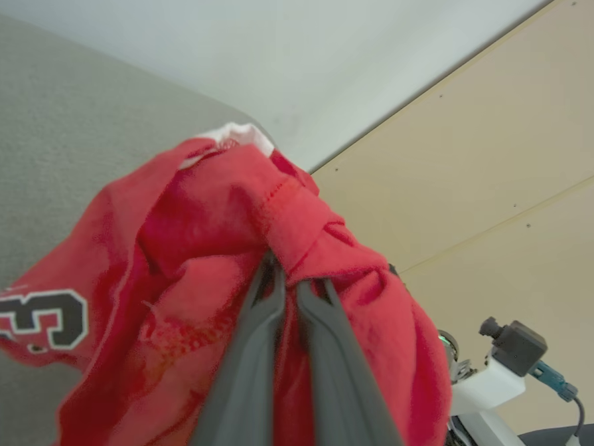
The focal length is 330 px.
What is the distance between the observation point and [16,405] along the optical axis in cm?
15.6

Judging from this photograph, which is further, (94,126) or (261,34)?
(261,34)

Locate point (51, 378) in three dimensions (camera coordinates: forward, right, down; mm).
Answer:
(174, -134, 85)

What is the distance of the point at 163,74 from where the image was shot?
64.4cm

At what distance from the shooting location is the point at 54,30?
0.46m

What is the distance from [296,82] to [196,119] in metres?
0.51

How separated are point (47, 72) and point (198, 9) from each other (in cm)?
36.6

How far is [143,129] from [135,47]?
0.32 m

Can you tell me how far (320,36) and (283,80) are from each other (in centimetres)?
14.8

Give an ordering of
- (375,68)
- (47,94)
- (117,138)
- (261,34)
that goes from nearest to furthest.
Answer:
(47,94) < (117,138) < (261,34) < (375,68)

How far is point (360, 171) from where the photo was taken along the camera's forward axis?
159.1 cm

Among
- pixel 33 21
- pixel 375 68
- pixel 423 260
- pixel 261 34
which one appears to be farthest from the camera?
pixel 423 260

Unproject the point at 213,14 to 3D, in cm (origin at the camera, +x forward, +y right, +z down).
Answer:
(57.7, -15.3, -38.4)

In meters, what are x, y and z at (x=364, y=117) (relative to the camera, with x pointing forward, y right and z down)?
(1.366, 0.280, -0.441)

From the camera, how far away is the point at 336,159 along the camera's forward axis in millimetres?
1651

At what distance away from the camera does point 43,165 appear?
0.23 m

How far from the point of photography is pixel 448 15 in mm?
976

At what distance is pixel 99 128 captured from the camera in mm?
295

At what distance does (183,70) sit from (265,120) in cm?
37.6

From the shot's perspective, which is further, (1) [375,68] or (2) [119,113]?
(1) [375,68]

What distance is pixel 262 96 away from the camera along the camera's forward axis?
0.89m

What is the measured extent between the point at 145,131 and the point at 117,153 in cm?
6.7
